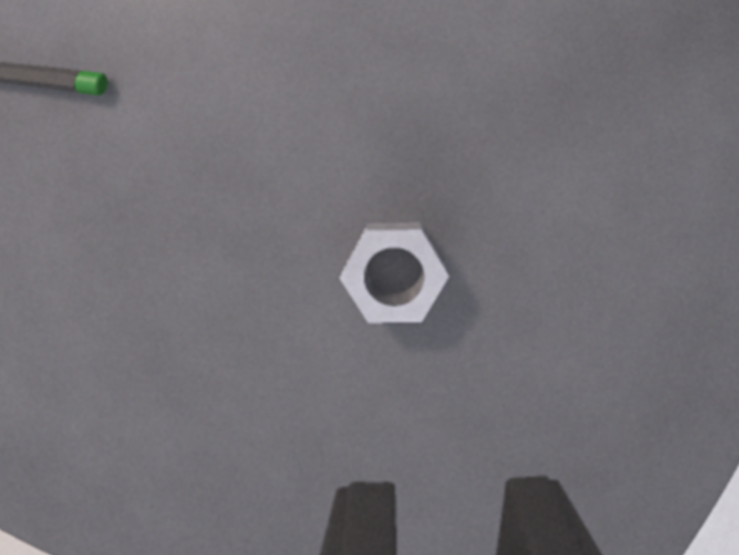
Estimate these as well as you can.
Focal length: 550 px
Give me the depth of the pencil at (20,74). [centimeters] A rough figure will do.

It's roughly 22 centimeters from the lens.

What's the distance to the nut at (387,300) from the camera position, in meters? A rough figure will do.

Its depth is about 0.23 meters.

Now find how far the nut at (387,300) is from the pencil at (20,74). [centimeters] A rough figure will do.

Around 21 centimeters, point to point.

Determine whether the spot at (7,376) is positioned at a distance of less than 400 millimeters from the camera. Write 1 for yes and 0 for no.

1

